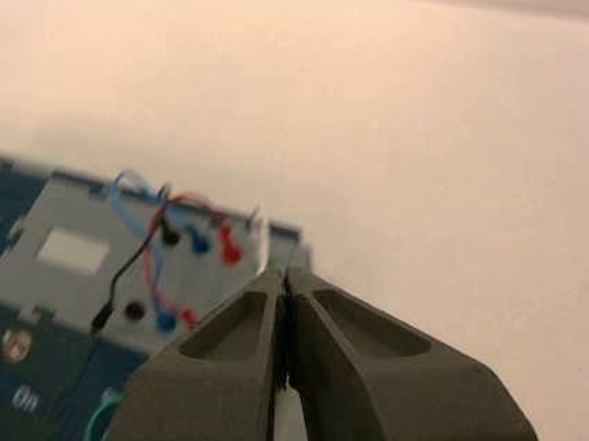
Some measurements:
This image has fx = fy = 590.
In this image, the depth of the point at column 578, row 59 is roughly 56 centimeters.
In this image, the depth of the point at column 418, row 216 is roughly 49 centimeters.
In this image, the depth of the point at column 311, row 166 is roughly 52 centimeters.
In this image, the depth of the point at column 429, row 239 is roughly 48 centimeters.
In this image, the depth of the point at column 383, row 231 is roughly 49 centimeters.
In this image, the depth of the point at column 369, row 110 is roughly 55 centimeters.
